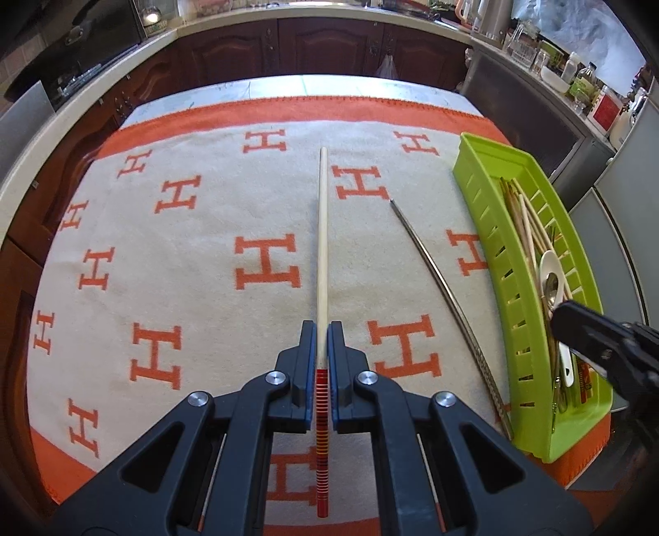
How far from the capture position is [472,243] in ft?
0.642

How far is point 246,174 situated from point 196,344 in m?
0.156

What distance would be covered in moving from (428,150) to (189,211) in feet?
0.849

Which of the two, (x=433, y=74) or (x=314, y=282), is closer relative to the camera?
(x=314, y=282)

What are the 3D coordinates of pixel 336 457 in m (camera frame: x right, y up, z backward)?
(0.008, -0.119, -0.118)

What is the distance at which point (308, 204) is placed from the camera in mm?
206

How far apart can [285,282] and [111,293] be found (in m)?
0.155

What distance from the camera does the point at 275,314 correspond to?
161 millimetres

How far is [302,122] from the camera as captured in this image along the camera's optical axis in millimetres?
268

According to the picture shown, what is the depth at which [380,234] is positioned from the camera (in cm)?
19.5

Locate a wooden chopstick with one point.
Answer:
[321,248]

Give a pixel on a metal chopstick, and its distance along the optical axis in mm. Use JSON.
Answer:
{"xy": [437, 276], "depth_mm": 178}

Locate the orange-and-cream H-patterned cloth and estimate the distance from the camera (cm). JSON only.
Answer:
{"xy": [165, 256], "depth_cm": 17.7}

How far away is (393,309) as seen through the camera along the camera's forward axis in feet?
0.544

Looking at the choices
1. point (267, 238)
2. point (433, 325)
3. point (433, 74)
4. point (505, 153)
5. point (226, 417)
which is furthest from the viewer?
point (433, 74)

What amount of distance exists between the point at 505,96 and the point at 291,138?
803 millimetres

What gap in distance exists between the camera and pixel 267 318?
15.9 cm

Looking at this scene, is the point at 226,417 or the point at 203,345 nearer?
the point at 226,417

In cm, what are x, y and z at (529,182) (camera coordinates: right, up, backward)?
(24.9, 9.2, -22.0)

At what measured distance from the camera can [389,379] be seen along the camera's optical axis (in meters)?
0.075
